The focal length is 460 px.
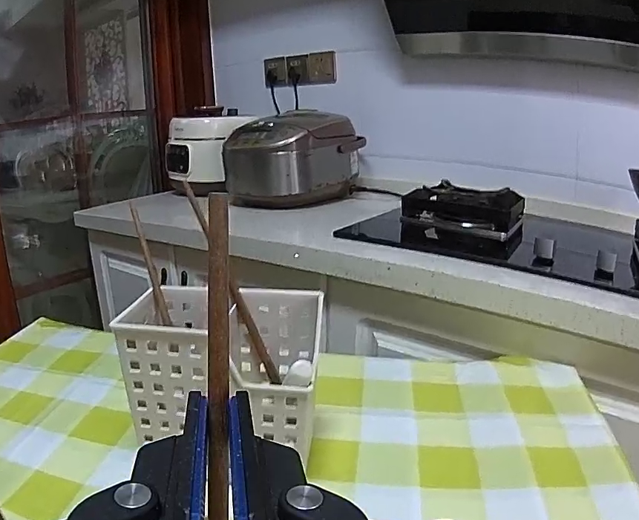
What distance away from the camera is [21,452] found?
0.347 m

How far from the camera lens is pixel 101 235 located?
110.2cm

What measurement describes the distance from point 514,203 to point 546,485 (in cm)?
56.8

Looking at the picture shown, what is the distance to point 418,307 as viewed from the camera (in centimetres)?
65.4

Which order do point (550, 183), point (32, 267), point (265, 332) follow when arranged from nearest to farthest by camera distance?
point (265, 332) → point (550, 183) → point (32, 267)

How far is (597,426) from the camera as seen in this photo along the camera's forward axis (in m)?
0.420

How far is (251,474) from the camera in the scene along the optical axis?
86 millimetres

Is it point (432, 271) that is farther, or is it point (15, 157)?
point (15, 157)

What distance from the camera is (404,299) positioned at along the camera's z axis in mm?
664

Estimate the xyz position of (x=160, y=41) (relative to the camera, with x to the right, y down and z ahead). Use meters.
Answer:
(-0.511, -0.772, 1.402)

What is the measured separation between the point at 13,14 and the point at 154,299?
120.4 centimetres

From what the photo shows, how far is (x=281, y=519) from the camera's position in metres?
0.075

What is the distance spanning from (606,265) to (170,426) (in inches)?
23.63

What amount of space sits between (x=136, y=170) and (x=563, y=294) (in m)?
1.396

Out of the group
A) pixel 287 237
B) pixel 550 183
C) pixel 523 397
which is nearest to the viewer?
pixel 523 397

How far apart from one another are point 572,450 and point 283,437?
0.993ft

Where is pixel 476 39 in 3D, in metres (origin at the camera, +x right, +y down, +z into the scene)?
(0.384, -0.502, 0.934)

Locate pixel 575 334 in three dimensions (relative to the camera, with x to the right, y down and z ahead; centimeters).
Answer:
(33.9, 8.6, 52.6)

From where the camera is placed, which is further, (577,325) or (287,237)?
(287,237)

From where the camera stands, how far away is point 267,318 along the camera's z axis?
1.243ft

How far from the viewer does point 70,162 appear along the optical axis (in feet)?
4.102

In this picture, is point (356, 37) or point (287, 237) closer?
point (287, 237)

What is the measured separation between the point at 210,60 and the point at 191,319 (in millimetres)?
1359
